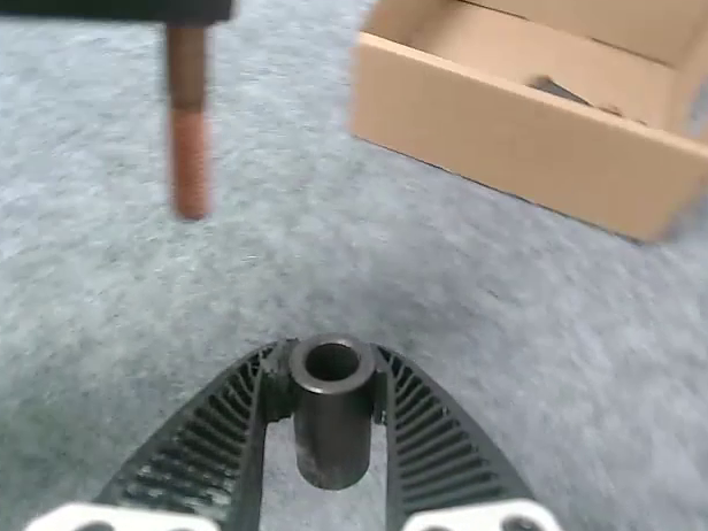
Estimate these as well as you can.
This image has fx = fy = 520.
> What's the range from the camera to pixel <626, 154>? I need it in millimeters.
256
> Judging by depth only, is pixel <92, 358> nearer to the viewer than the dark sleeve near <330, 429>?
No
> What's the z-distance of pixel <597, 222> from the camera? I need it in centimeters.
30
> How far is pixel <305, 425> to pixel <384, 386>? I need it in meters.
0.02
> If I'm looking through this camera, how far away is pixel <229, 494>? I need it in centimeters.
8
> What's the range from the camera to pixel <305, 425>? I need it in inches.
5
